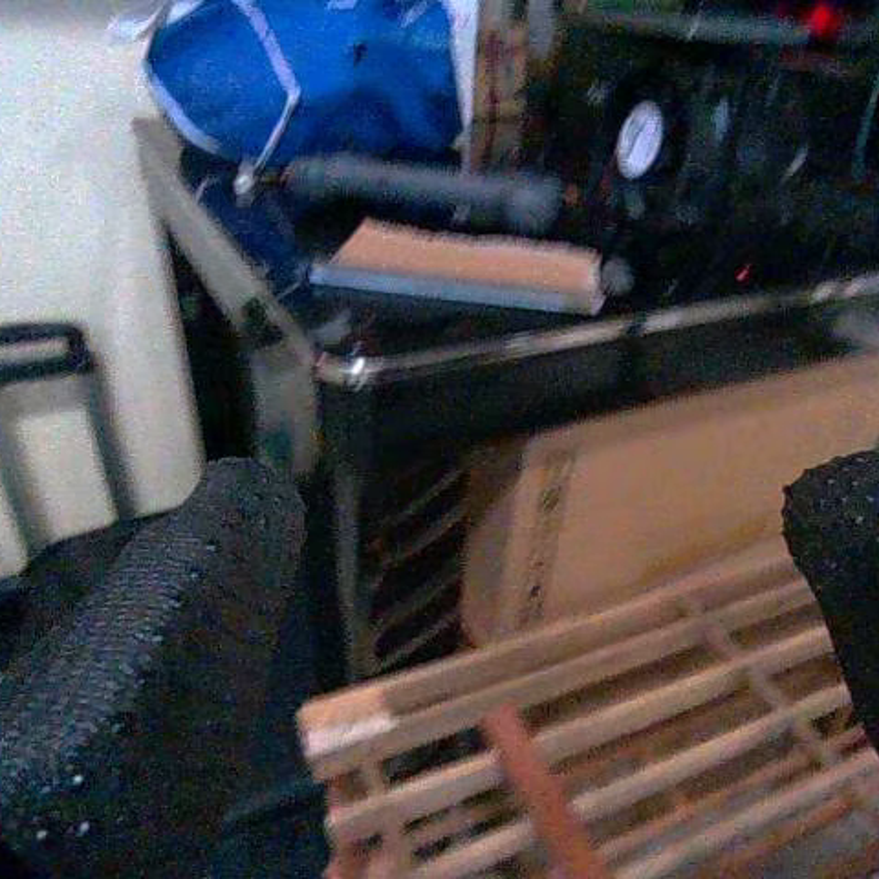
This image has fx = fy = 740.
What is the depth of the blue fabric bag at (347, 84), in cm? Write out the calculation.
True size ~ 27.6 cm
Edge pixels: (151, 84), (455, 84)
Size in pixels = 455 - 151 = 304 px
Distance = focal length * true size / size in pixels = 740 * 27.6 / 304 = 67.2 cm
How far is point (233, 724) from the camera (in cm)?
7.5
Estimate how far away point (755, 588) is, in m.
0.580
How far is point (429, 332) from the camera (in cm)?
38.5
